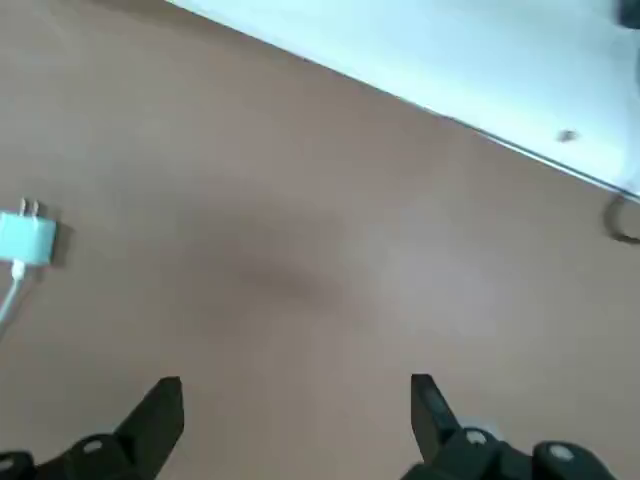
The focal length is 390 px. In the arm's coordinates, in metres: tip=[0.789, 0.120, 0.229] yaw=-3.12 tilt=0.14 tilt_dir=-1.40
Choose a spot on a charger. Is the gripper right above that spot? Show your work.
Charger: at (27, 234)
Spot straight below the gripper: (318, 304)
Error right in the picture ≈ -0.276 m
Error up in the picture ≈ 0.070 m
Picture right, in the arm's axes = (cos(yaw), sin(yaw)) = (cos(-3.12), sin(-3.12)) = (-1.000, -0.022)
Picture up, in the arm's axes = (-sin(yaw), cos(yaw)) = (0.022, -1.000)
Move = error right · picture right + error up · picture up = -0.276 · (-1.000, -0.022) + 0.070 · (0.022, -1.000) = (0.278, -0.064) m
Target = tip + move = (0.789, 0.120) + (0.278, -0.064) = (1.067, 0.056) m
Distance to move = √(0.278² + (-0.064)²) = 0.285 m
Lined up (within 0.02 m)? 0.285 ≥ 0.02, so no
